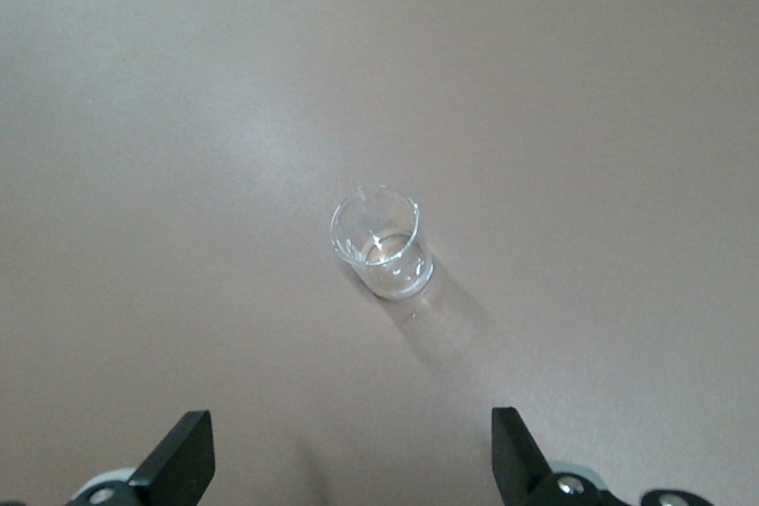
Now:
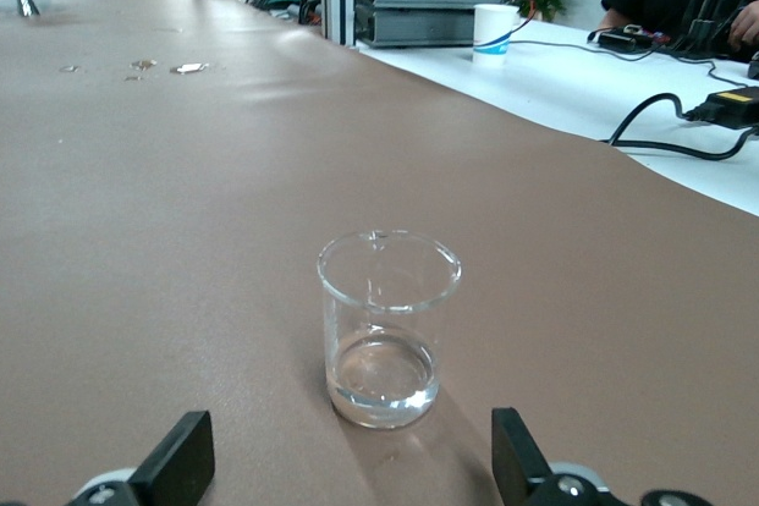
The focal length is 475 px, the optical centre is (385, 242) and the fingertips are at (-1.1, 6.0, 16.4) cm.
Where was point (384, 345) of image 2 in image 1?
[392, 244]
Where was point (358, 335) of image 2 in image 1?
[373, 245]
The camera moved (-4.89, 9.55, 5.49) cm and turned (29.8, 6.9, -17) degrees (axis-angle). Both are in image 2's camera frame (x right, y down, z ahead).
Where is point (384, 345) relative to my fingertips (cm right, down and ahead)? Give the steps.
Same point in image 1: (392, 244)
Lens distortion: small
With the camera's turn undone = (392, 244) rotated by (-29.8, -6.9, 17) degrees = (288, 507)
Shift in y = 507 - 345 = 162 px
Pixels from centre = 507 - 242 = 265 px
Depth = (focal length × move down - pixels from centre × move ahead) / shift = (475 × 9.55 - 265 × 5.49) / 162 = (4536.25 - 1454.85) / 162 = 3081.4 / 162 = 19.0 cm
Right of the camera = (x - centre x) × depth / focal length = (384 - 385) × 19.0 / 475 = 0.0 cm
Down from the camera = (y - centre y) × depth / focal length = (345 - 242) × 19.0 / 475 = 4.1 cm
From the fingertips = (right, down, depth) - fingertips = (0.0, 4.1, 19.0) - (-1.1, 6.0, 16.4) = (1.1, -1.9, 2.6) cm
Between the fingers? no
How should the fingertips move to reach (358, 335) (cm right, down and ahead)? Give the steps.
Same point in image 1: (373, 245)
Lens distortion: small
With the camera's turn undone = (373, 245) rotated by (-29.8, -6.9, 17) degrees = (267, 501)
Shift in y = 501 - 335 = 166 px
Pixels from centre = 501 - 242 = 259 px
Depth = (focal length × move down - pixels from centre × move ahead) / shift = (475 × 9.55 - 259 × 5.49) / 166 = (4536.25 - 1421.91) / 166 = 3114.34 / 166 = 18.8 cm
Right of the camera = (x - centre x) × depth / focal length = (358 - 385) × 18.8 / 475 = -1.1 cm
Down from the camera = (y - centre y) × depth / focal length = (335 - 242) × 18.8 / 475 = 3.7 cm
From the fingertips = (right, down, depth) - fingertips = (-1.1, 3.7, 18.8) - (-1.1, 6.0, 16.4) = (0.0, -2.3, 2.4) cm
Between the fingers? no
